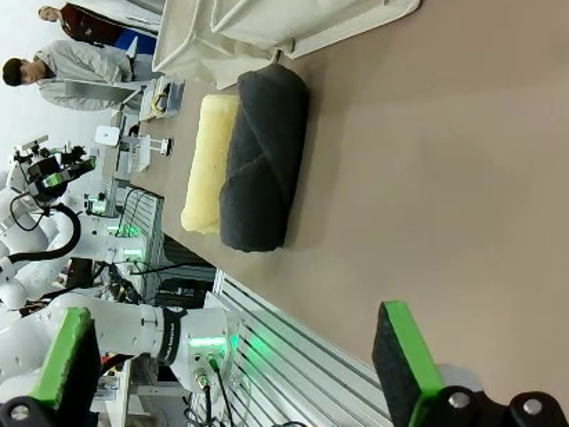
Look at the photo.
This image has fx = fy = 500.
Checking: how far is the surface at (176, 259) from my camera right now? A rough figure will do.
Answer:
~83 inches
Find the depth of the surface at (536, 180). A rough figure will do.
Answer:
~12 inches
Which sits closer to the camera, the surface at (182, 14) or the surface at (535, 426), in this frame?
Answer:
the surface at (535, 426)
